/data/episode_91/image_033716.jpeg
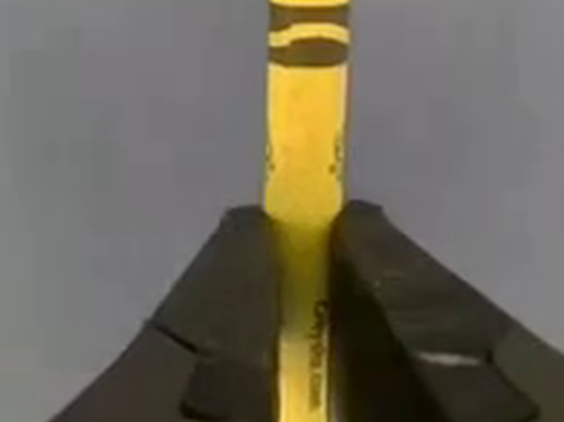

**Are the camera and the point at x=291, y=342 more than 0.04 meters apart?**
yes

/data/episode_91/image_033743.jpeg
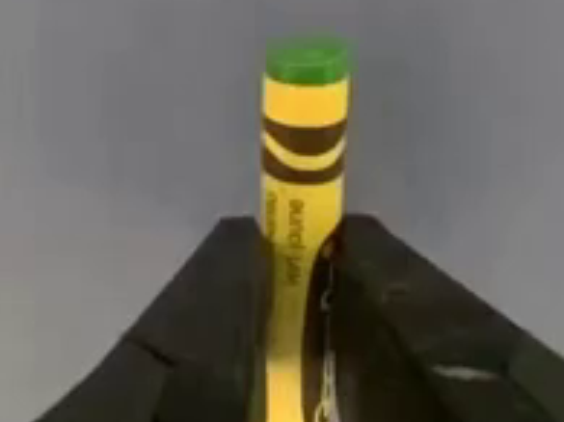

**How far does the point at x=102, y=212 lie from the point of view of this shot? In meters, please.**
0.117 meters

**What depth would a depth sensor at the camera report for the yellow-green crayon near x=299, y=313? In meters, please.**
0.100 meters

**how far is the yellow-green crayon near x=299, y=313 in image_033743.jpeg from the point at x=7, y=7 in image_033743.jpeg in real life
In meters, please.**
0.046 meters

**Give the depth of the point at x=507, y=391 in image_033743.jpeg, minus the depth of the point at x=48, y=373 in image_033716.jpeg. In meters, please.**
-0.062 meters

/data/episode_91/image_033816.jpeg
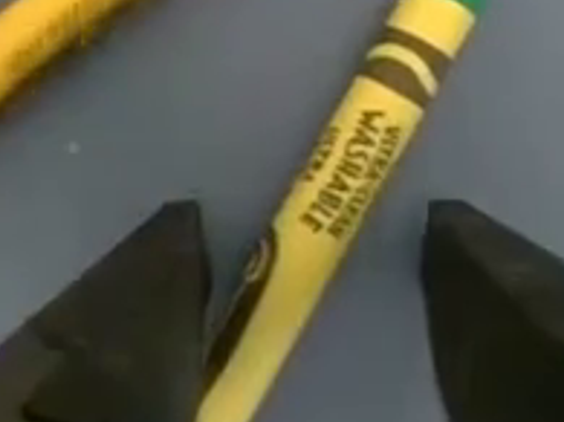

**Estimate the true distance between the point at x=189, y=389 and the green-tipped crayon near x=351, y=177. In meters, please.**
0.028 meters

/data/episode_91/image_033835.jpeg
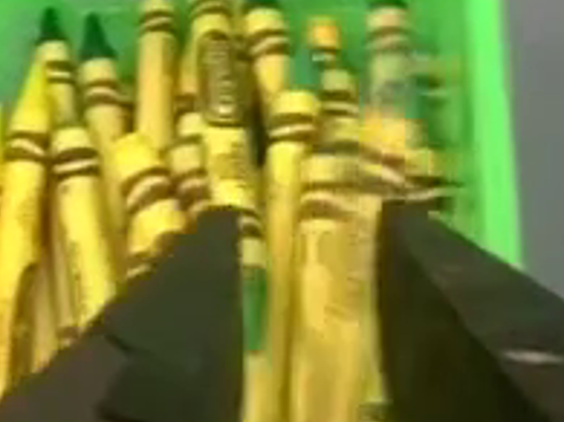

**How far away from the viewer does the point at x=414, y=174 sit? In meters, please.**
0.161 meters

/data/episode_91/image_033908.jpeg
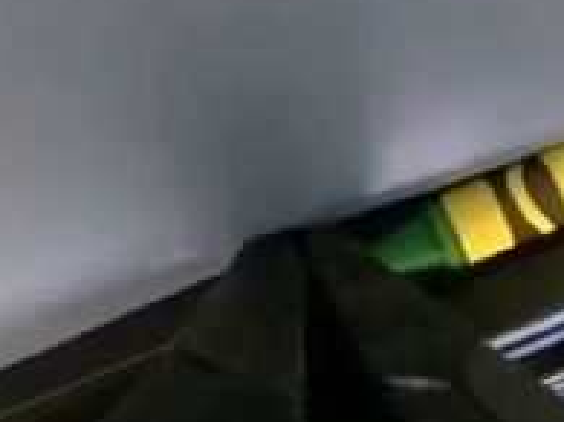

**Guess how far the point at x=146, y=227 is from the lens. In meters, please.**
0.097 meters

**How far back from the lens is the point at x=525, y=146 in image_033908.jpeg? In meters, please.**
0.108 meters

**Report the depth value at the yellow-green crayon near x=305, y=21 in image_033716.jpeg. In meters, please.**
0.092 meters

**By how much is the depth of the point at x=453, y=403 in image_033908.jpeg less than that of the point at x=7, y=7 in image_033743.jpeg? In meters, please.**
0.036 meters

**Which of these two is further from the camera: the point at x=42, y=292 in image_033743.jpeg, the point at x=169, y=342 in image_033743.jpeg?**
the point at x=42, y=292 in image_033743.jpeg

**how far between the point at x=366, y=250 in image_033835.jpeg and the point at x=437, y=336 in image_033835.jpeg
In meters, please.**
0.073 meters

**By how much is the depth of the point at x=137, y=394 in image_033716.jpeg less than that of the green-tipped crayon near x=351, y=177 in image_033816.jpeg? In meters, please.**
0.037 meters

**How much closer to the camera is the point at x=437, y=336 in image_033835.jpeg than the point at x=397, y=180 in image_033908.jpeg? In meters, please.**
0.021 meters

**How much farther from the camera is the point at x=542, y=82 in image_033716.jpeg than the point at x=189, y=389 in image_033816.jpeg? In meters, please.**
0.024 meters

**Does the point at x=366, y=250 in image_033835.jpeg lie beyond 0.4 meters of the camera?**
no

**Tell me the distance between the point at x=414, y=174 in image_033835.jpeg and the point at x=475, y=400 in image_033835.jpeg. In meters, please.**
0.087 meters

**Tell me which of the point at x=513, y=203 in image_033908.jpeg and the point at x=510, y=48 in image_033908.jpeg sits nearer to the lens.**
the point at x=510, y=48 in image_033908.jpeg

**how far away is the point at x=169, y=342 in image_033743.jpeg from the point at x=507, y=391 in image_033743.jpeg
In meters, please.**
0.025 meters

